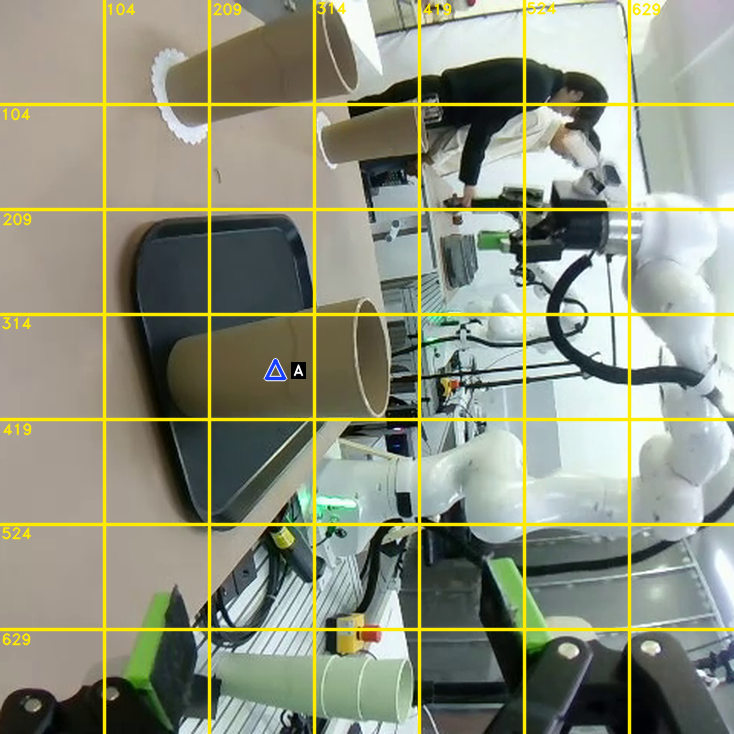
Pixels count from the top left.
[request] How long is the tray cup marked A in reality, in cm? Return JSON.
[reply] {"estimate_cm": 17.1}
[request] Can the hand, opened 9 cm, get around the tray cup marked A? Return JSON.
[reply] {"estimate": true}
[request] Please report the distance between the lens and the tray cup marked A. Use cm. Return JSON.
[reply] {"estimate_cm": 37.7}
